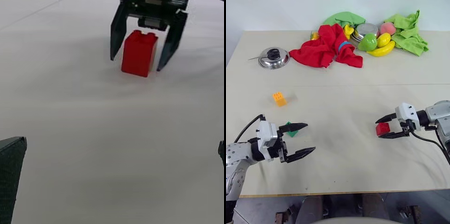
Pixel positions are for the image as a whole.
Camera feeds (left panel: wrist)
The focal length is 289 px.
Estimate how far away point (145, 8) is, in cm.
32.4
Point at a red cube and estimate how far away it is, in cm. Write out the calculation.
Location: (138, 54)
Edges: (134, 75), (142, 33)
Span in the image = √((142 - 134)² + (75 - 33)²) = 43 px
Physical span ≈ 4.8 cm
Depth = focal length · physical span / span in the image = 289 · 4.8 / 43 = 32.3 cm
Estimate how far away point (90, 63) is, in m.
0.34
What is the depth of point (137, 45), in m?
0.31
